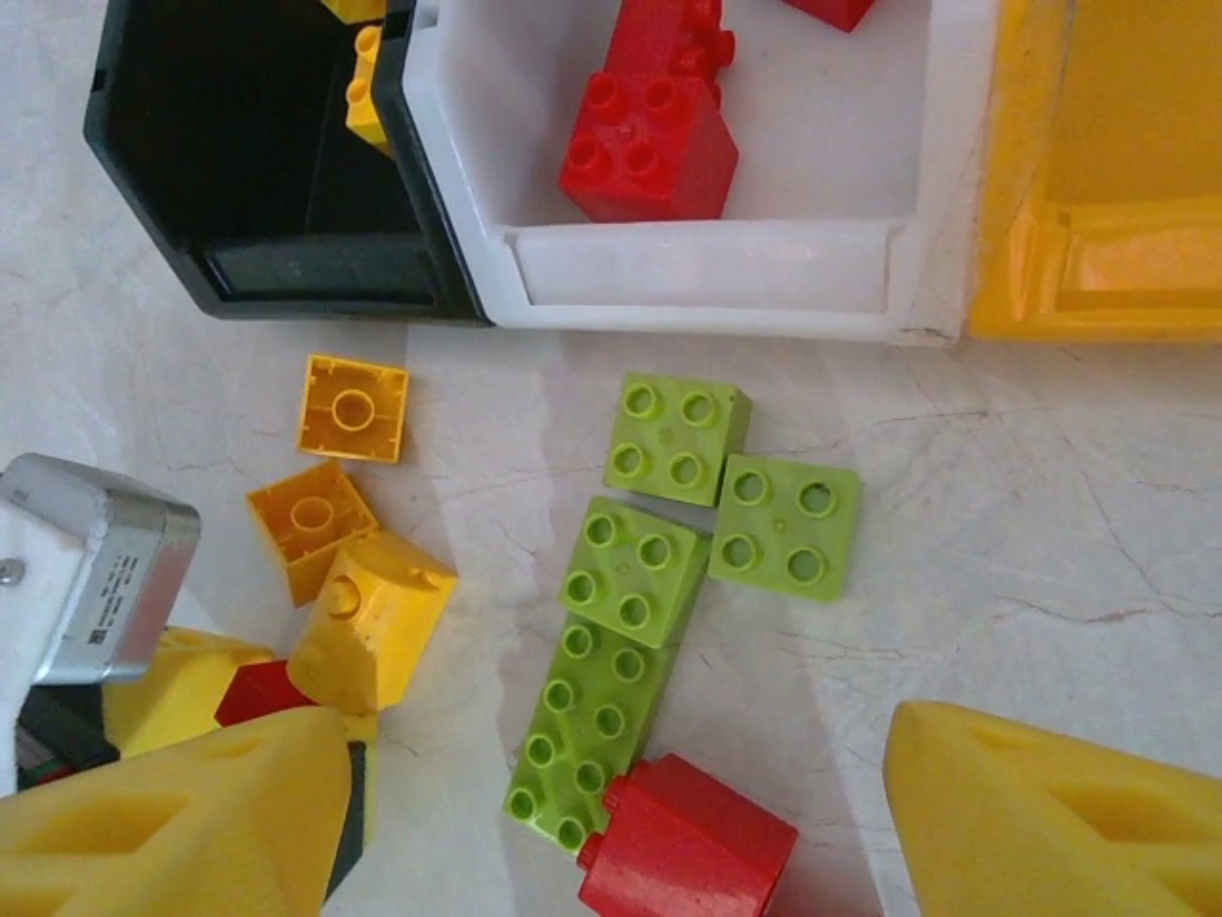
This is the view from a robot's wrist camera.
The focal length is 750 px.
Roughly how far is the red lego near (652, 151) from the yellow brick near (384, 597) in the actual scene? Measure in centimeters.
Roughly 14.3 centimeters.
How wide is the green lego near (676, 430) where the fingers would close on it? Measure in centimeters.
Close to 3.3 centimeters.
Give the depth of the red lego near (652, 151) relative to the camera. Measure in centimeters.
About 18.1 centimeters from the camera.
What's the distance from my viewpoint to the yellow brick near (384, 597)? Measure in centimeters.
The camera is 21.9 centimeters from the yellow brick near (384, 597).
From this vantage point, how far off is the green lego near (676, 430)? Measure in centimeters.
I'd estimate 19.5 centimeters.
